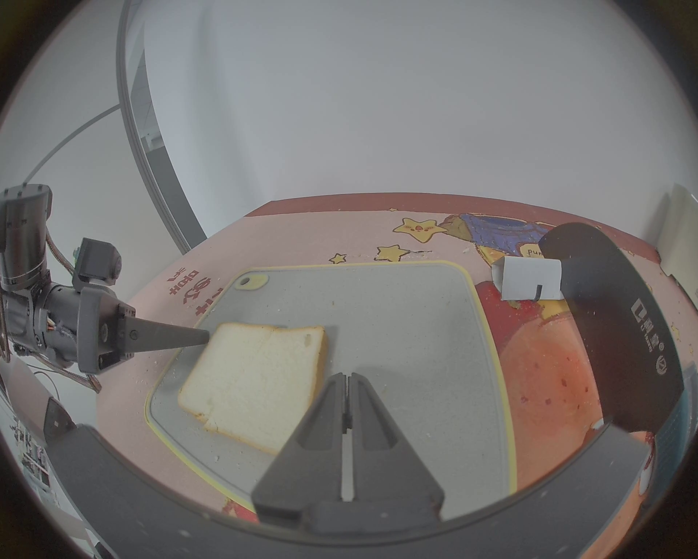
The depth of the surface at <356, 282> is 16.9 cm.
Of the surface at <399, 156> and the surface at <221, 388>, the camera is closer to the surface at <221, 388>.
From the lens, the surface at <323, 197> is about 45.0 cm away.
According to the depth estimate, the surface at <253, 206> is 63.3 cm from the camera.
